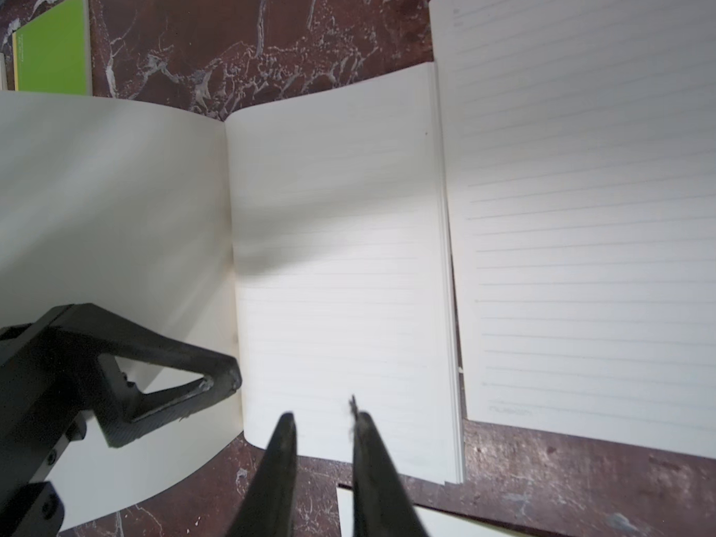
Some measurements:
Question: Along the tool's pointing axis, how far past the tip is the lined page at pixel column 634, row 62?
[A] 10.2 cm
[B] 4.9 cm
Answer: [A] 10.2 cm

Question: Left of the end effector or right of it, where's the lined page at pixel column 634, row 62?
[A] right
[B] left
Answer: [A] right

